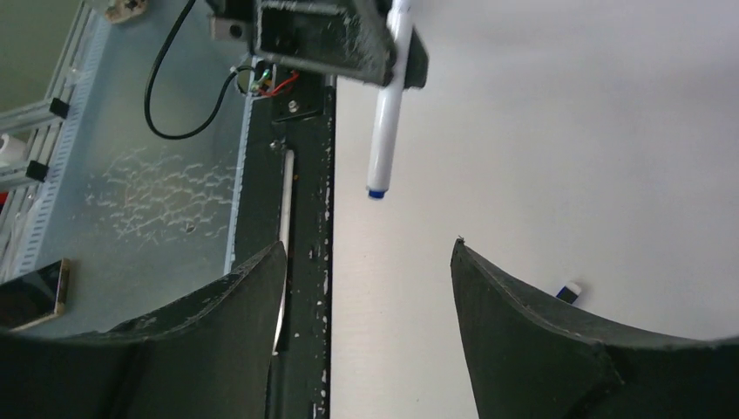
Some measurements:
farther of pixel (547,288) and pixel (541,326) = Pixel (547,288)
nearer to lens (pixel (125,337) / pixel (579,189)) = Pixel (125,337)
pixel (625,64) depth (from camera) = 0.370 m
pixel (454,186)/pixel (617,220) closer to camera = Pixel (617,220)
